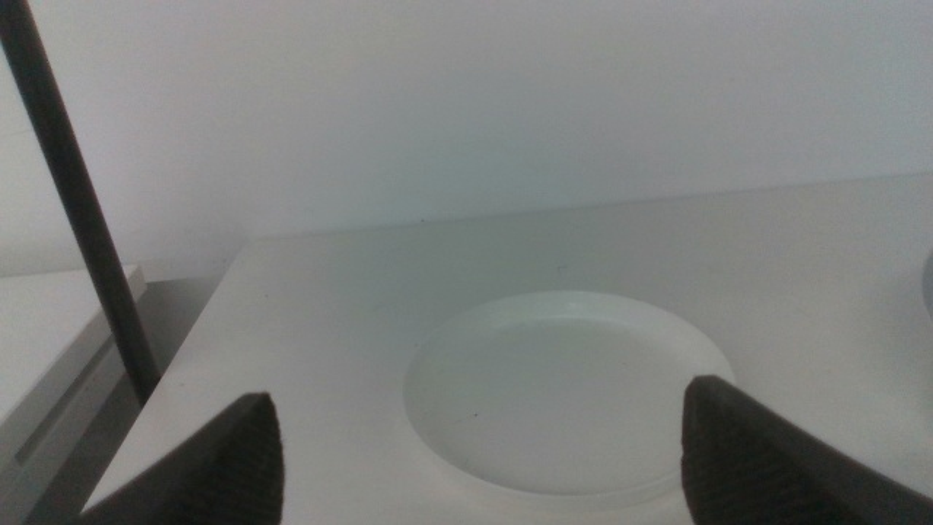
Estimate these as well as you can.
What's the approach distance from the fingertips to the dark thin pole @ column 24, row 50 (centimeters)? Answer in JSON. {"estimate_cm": 27.6}
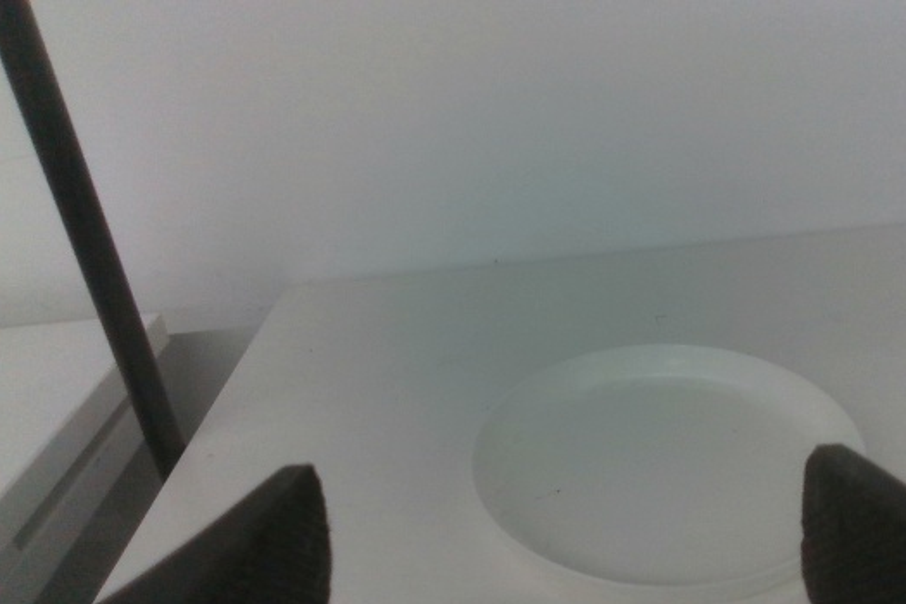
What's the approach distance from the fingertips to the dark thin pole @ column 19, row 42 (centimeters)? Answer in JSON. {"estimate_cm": 27.7}
